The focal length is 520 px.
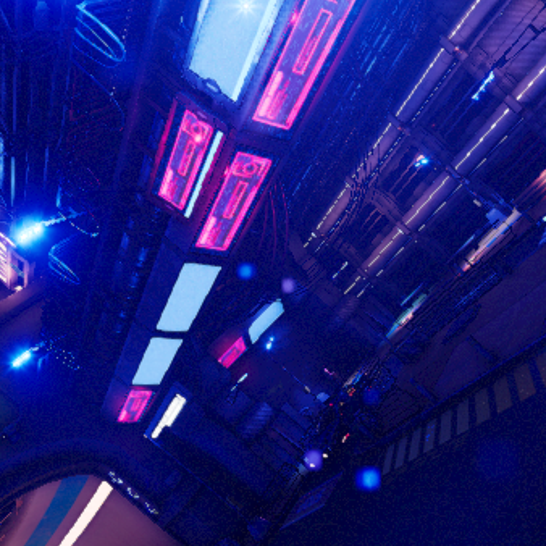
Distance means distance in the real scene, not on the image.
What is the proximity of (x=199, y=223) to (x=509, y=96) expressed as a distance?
20.3m

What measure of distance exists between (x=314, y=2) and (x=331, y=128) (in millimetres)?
15370

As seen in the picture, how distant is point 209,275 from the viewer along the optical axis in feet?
61.9

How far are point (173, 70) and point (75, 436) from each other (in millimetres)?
20290

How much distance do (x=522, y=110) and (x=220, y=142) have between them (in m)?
20.9

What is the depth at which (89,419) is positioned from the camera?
27.9 metres

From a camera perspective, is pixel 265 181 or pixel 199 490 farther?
pixel 199 490

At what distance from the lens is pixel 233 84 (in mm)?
13275

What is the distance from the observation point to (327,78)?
1342 cm

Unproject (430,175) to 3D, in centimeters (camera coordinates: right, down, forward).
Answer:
(1007, -590, 3377)

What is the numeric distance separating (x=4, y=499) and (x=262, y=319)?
19.6m

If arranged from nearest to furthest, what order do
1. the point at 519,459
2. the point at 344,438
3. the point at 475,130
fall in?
the point at 519,459 → the point at 344,438 → the point at 475,130

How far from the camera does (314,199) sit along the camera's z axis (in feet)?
119

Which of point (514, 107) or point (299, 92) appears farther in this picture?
point (514, 107)

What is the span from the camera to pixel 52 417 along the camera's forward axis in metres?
27.2

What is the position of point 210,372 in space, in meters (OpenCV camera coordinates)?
(-3.55, 5.91, 29.66)

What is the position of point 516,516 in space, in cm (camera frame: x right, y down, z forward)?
(430, 428, 832)

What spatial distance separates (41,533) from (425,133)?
39.0 m

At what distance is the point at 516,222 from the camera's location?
90.9 feet

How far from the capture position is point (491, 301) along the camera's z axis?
19755 mm

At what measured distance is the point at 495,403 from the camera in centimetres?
1274

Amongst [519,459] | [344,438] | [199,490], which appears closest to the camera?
[519,459]

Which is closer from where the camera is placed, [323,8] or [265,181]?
[323,8]
